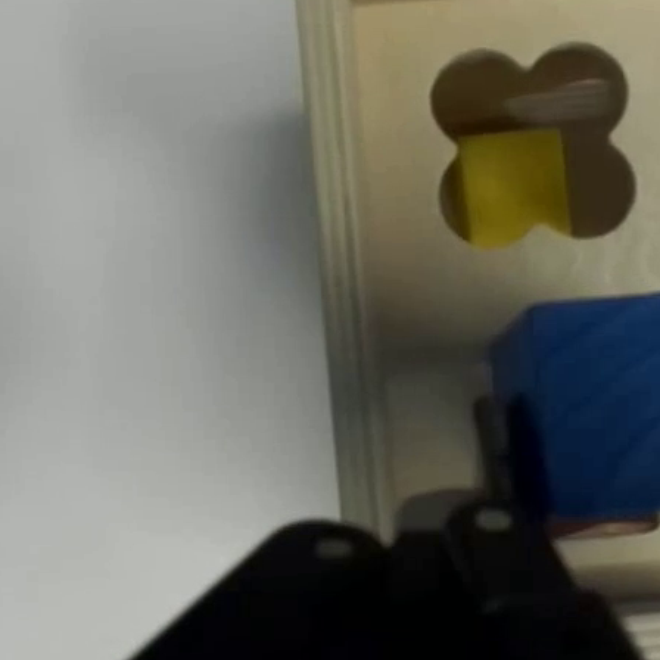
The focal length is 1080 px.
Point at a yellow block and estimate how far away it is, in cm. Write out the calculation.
Position in the image: (513, 186)
Edge pixels: (508, 131), (518, 238)
Span in pixels = sqrt((518 - 508)^2 + (238 - 131)^2) = 107 px
Physical span: about 2.1 cm
Depth = focal length * physical span / span in pixels = 1080 * 2.1 / 107 = 21.2 cm
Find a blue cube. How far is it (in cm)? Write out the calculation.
Position in the image: (644, 397)
Edge pixels: (614, 297), (634, 517)
Span in pixels = sqrt((634 - 614)^2 + (517 - 297)^2) = 221 px
Physical span: about 3.1 cm
Depth = focal length * physical span / span in pixels = 1080 * 3.1 / 221 = 15.1 cm
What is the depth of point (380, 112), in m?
0.206
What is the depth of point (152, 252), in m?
0.338
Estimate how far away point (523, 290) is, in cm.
20.6
